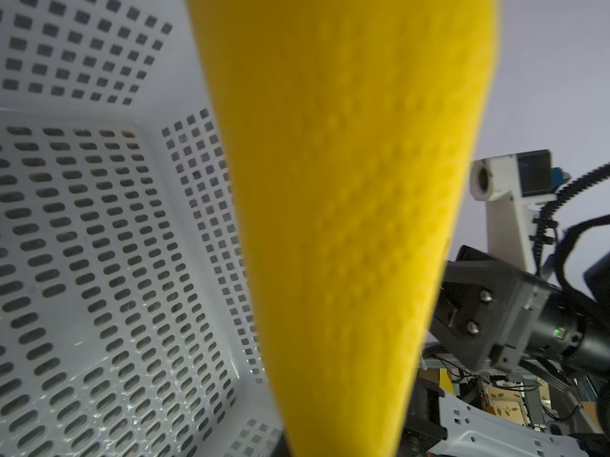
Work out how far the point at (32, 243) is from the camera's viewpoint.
approximately 7.0 in

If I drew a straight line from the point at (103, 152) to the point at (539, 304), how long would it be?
approximately 12.9 in

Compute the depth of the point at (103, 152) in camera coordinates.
approximately 8.6 in

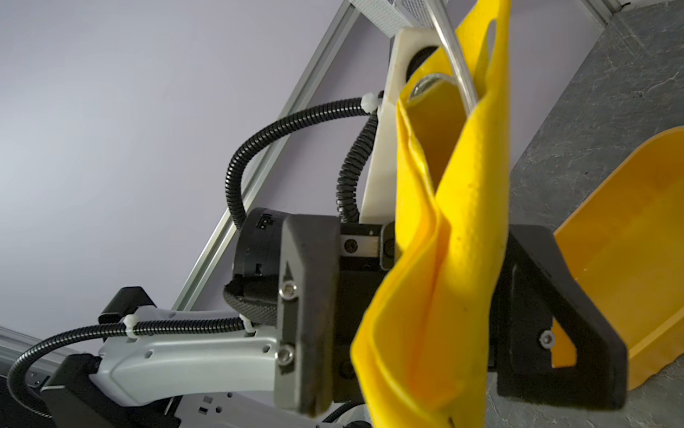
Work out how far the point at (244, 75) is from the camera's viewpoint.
approximately 24.7 in

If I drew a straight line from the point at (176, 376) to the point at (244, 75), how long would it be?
approximately 17.6 in

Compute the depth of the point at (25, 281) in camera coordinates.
approximately 27.7 in

